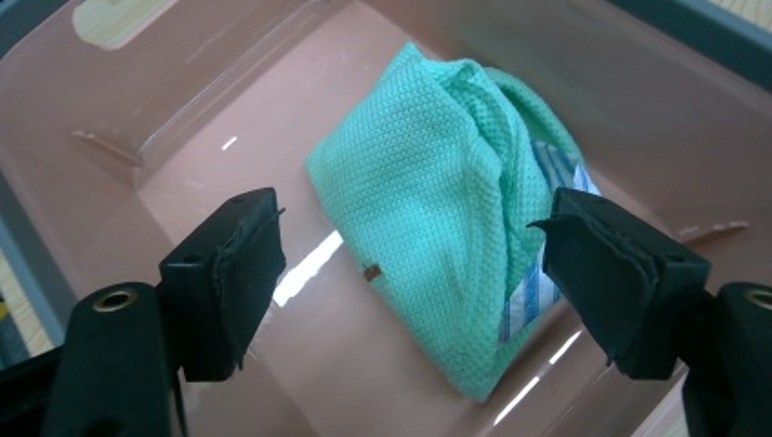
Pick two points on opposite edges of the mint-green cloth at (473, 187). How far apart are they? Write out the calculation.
Actual size ≈ 10.6 cm
Edge pixels: (382, 293), (546, 105)
Apparent size = √((546 - 382)² + (293 - 105)²) = 249 px
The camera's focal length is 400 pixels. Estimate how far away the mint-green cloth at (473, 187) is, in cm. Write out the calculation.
Distance = focal length · actual size / apparent size = 400 · 10.6 / 249 = 17.0 cm
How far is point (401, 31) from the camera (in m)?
0.225
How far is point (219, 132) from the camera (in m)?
0.223
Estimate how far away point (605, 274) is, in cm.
8.1
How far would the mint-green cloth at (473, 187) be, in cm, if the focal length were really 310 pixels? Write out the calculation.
Distance = focal length · actual size / apparent size = 310 · 10.6 / 249 = 13.2 cm
